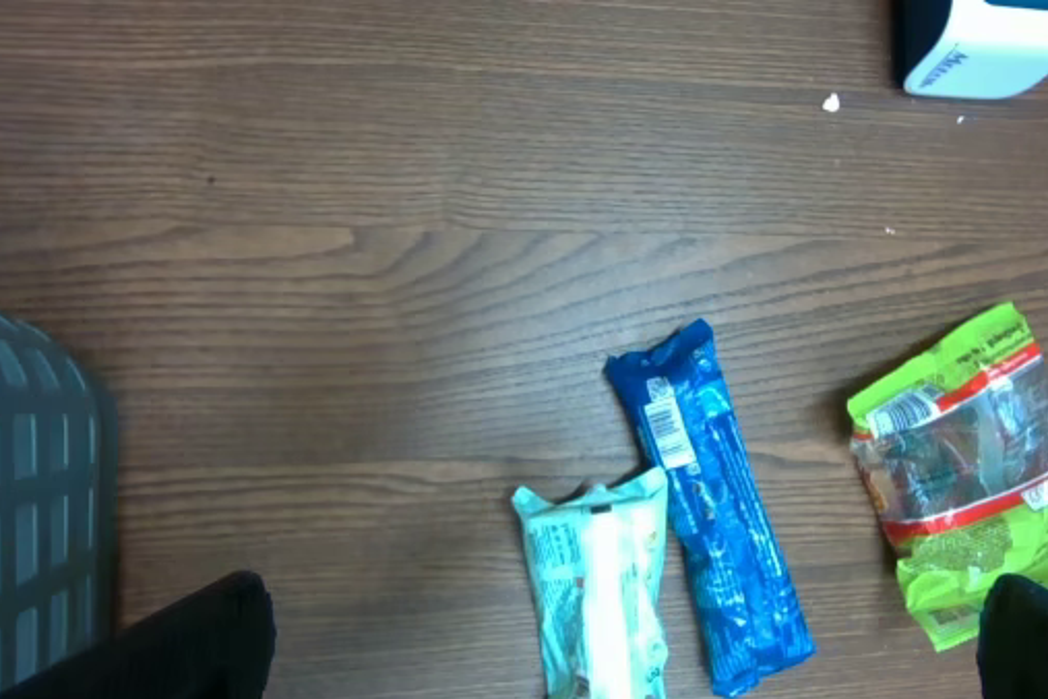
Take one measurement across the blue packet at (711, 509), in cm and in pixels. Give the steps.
Real span ≈ 18.6 cm
Endpoints: (657, 347), (767, 674)
Apparent span = √((767 - 657)² + (674 - 347)²) = 345 px
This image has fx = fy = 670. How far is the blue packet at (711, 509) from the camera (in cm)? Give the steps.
Distance from the camera = focal length × real span / apparent span = 670 × 18.6 / 345 = 36.1 cm
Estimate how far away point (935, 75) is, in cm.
39.7
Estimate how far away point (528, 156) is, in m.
0.371
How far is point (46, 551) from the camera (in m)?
0.245
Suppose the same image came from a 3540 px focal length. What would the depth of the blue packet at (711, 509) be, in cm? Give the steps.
Distance from the camera = focal length × real span / apparent span = 3540 × 18.6 / 345 = 190.9 cm
